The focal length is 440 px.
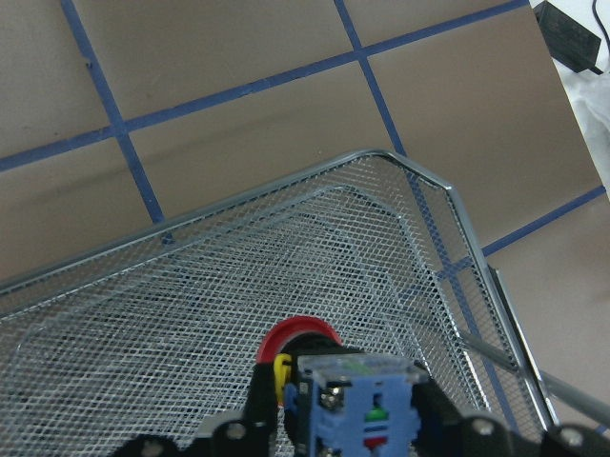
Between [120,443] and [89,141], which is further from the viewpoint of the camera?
[89,141]

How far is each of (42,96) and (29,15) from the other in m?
0.068

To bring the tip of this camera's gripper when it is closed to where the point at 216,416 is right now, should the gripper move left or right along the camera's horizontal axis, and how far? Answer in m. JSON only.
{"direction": "left", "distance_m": 0.036}

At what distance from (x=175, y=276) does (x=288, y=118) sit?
0.582 feet

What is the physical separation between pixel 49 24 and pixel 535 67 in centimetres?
50.1

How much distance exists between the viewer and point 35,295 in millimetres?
279

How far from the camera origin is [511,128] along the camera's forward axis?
496 mm

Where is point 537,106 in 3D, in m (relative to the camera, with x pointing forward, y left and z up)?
(0.509, -0.266, 0.143)

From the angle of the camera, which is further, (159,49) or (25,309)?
(159,49)

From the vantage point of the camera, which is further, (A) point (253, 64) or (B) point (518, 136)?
(B) point (518, 136)

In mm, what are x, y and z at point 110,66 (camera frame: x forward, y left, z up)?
(371, 165, 138)

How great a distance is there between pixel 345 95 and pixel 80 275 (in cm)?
29.3

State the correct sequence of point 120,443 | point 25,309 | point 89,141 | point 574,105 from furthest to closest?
point 574,105, point 89,141, point 120,443, point 25,309

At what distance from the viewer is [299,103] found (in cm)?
42.0

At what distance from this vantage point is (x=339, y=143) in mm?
428

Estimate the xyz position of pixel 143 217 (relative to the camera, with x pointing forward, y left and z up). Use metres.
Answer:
(0.368, 0.135, 0.010)

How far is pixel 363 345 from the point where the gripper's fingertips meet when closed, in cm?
23.9

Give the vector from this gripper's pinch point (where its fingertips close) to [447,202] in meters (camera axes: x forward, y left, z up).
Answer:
(0.074, -0.063, 0.072)

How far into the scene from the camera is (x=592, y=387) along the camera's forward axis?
496mm

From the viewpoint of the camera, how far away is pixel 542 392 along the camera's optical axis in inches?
9.26

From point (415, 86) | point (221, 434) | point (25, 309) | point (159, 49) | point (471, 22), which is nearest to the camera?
point (221, 434)

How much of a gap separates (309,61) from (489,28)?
22.6 cm

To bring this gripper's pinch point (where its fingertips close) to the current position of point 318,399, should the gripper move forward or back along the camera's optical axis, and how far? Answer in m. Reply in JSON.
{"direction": "back", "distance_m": 0.020}

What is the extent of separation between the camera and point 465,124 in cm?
47.7

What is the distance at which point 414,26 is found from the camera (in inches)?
18.43

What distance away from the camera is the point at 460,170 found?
0.469 metres

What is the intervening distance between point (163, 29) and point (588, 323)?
1.776ft
